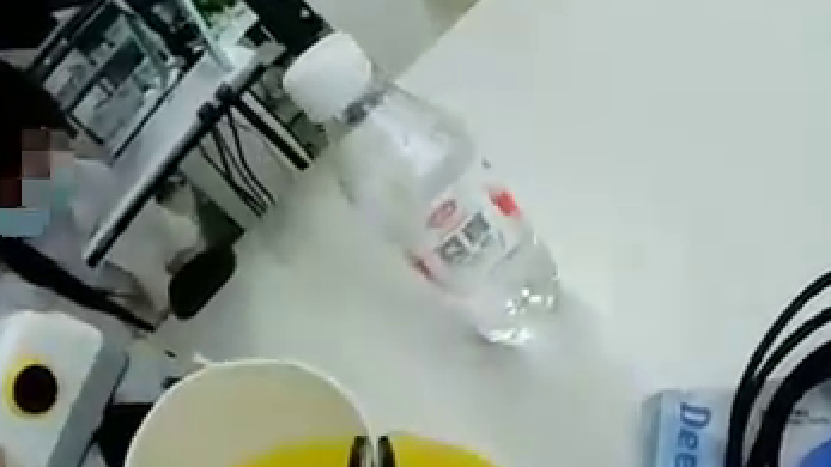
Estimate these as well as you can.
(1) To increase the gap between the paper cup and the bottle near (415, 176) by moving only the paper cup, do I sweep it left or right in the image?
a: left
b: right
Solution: a
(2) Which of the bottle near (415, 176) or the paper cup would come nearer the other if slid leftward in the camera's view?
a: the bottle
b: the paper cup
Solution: a
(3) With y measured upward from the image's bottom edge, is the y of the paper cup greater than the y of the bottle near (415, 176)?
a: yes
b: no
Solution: b
